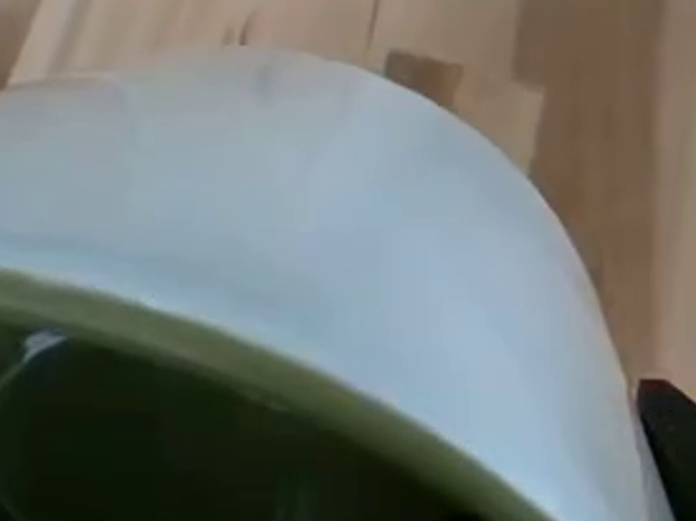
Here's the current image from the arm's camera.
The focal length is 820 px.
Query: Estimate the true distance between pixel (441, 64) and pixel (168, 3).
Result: ~0.073 m
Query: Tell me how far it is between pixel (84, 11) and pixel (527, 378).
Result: ~0.198 m
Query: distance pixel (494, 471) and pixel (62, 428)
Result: ~0.095 m
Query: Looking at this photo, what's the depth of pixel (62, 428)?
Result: ~0.135 m
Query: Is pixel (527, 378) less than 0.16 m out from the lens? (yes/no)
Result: Yes
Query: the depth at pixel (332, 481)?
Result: ~0.129 m
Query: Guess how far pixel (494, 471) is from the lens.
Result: ~0.056 m
